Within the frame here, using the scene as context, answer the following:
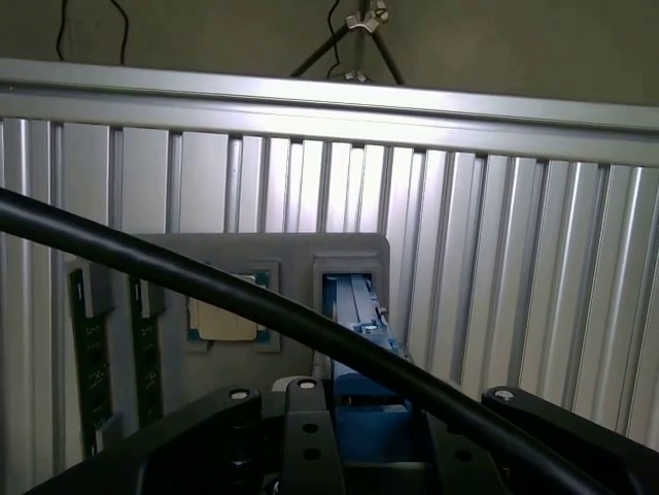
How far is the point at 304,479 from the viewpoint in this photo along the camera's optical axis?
0.228 feet

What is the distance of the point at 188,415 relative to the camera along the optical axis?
9.2cm

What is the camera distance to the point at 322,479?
0.07m

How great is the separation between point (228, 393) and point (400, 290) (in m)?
0.18

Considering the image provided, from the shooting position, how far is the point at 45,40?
3.504ft

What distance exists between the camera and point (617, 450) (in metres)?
0.08

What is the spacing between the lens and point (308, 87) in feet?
0.84

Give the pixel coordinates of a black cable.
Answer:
(205, 283)

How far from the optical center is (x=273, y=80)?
0.839ft

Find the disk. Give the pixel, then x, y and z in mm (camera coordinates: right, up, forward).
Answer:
(354,310), at (10, -23, 162)

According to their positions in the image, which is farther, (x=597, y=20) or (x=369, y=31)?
(x=597, y=20)

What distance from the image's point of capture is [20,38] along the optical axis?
1.07 meters

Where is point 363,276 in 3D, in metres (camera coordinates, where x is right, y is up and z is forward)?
(0.019, -0.014, 0.223)

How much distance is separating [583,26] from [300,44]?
762mm

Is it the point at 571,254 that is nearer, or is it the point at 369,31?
the point at 571,254

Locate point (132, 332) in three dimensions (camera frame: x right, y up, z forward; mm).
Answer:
(-117, -48, 240)

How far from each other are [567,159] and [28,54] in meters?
1.34

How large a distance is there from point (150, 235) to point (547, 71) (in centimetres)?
118.6

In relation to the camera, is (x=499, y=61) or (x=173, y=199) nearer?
(x=173, y=199)
